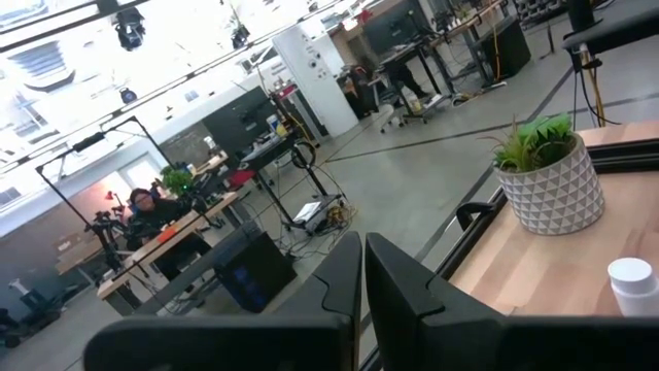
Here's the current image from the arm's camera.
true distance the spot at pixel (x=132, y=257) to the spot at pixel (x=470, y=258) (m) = 2.727
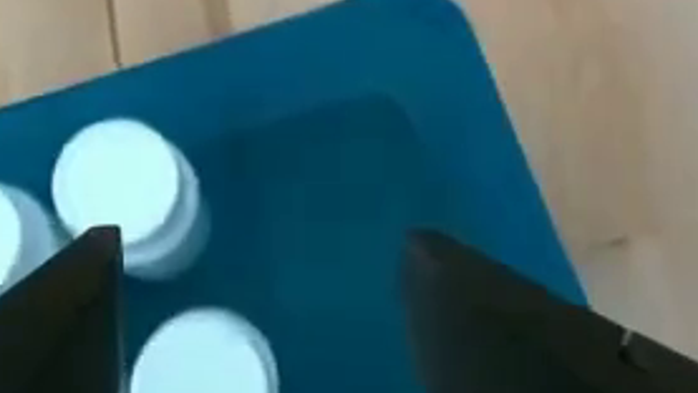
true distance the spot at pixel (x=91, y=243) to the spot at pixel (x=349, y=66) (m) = 0.207
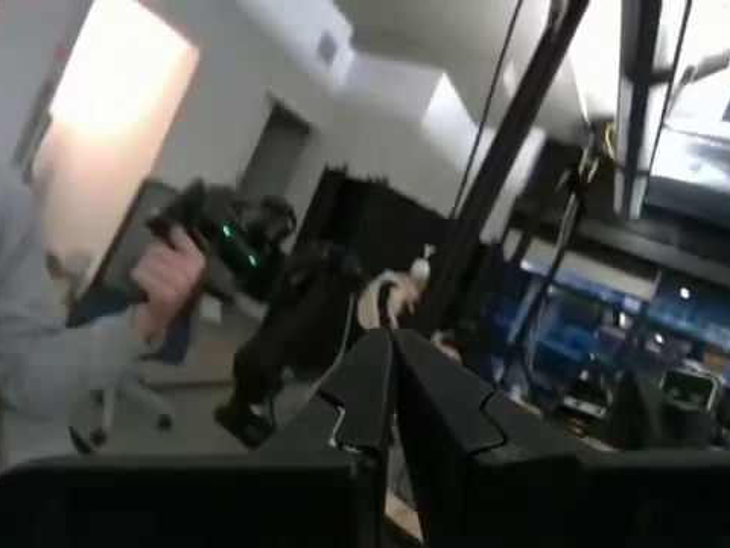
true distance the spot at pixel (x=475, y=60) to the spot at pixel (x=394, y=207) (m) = 1.254
